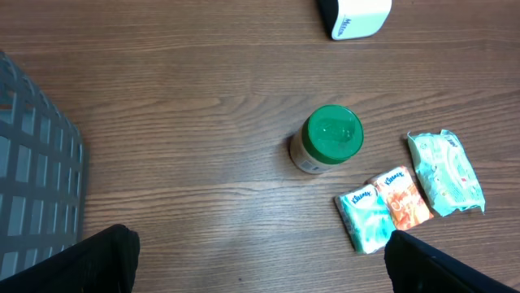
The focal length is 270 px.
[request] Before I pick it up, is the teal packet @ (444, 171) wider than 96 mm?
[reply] No
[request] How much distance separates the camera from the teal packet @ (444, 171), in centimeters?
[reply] 36.0 cm
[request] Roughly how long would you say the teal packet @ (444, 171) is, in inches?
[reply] 4.2 in
